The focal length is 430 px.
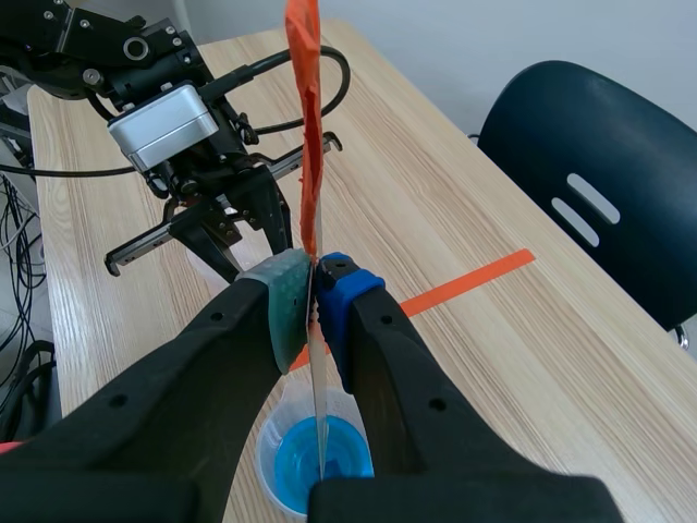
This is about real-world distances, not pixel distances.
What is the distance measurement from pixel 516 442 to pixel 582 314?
17.3 centimetres

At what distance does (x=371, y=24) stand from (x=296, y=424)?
94.6 cm

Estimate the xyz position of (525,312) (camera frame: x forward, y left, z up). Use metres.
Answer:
(0.480, -0.192, -0.060)

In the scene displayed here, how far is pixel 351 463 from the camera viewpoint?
0.343m

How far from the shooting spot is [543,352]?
1.485 feet

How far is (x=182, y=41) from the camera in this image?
0.815ft

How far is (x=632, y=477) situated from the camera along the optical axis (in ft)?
1.253

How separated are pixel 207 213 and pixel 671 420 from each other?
46.7 centimetres

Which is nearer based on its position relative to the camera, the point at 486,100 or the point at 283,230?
the point at 283,230

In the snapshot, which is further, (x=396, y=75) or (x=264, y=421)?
(x=396, y=75)

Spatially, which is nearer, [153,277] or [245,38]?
[153,277]

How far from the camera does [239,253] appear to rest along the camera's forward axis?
52.3cm

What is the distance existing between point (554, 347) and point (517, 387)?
67mm

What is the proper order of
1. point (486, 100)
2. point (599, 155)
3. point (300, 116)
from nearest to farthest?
point (599, 155)
point (300, 116)
point (486, 100)

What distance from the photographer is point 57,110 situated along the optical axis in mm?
683

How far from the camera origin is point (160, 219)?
55.4cm

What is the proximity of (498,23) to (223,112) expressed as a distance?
823 millimetres

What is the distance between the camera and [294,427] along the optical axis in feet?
1.215

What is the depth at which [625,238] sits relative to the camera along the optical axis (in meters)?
0.598

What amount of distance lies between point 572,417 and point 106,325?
496mm

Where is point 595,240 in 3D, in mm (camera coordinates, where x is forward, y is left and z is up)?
(663, -376, 30)

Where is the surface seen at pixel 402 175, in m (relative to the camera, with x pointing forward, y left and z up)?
(0.606, -0.067, 0.118)

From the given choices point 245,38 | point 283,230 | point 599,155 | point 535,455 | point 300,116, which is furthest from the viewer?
point 245,38
